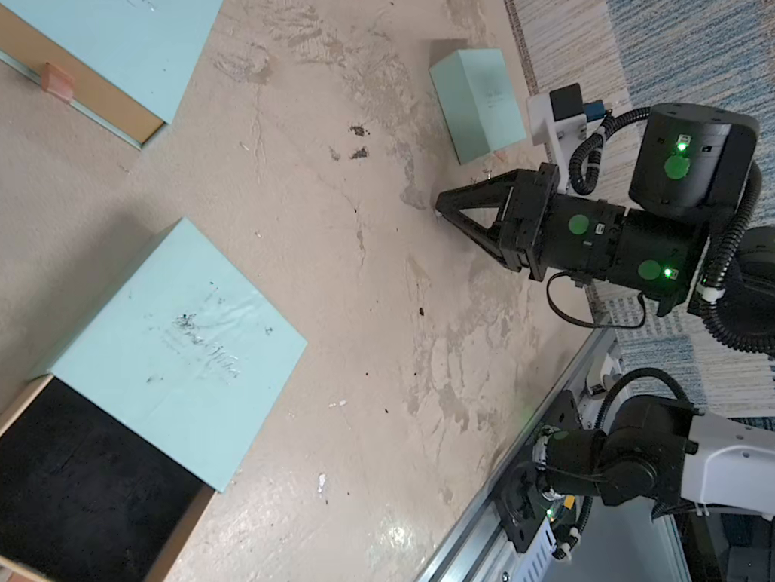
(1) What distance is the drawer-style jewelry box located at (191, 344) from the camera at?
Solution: 0.233m
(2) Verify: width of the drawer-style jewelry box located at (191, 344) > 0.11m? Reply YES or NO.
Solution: NO
